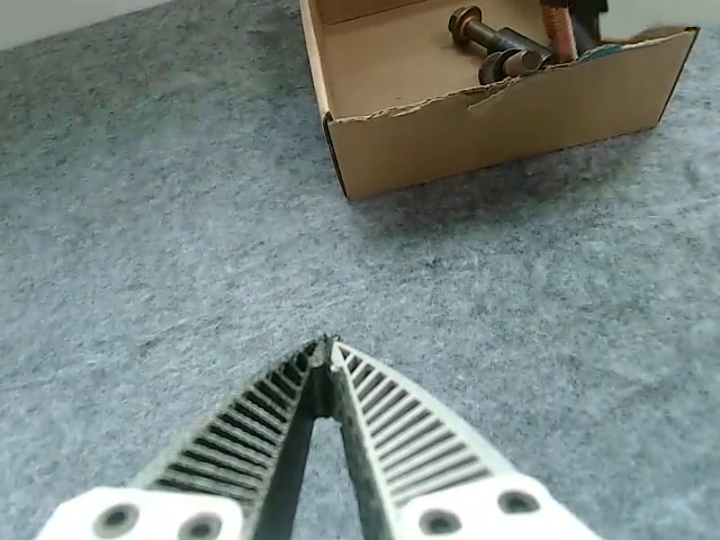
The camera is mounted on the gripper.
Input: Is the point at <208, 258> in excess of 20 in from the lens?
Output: no
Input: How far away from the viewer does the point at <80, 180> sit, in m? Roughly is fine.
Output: 0.29 m or so.
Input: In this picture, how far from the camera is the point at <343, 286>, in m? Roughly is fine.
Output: About 0.22 m.
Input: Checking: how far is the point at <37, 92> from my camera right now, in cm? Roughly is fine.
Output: Approximately 35 cm.
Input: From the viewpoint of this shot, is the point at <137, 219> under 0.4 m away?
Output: yes
